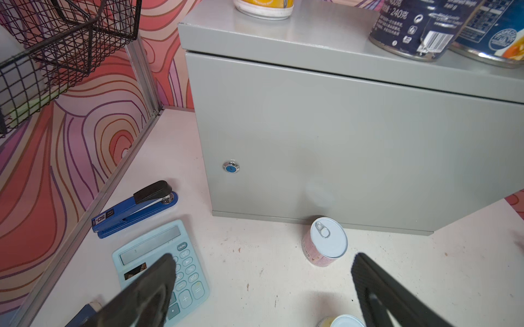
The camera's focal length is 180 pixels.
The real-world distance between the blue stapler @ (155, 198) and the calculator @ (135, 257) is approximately 4.1 in.
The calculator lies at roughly 12.6 in from the camera.
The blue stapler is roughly 2.1 in across.
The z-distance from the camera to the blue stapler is 15.0 in.
